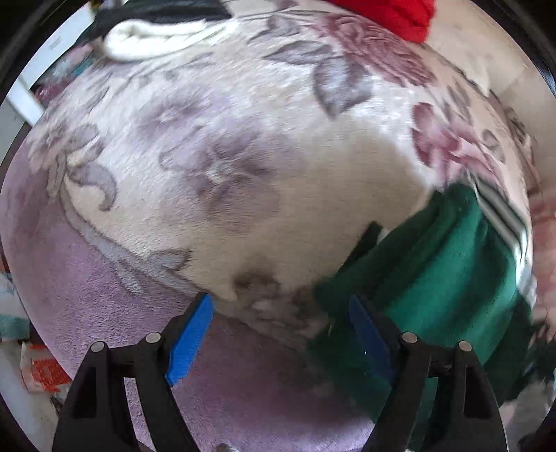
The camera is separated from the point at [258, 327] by 0.189 metres.
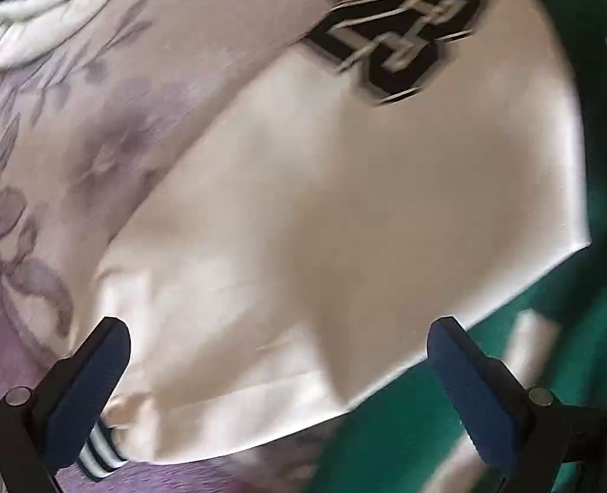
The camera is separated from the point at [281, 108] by 0.222 metres.
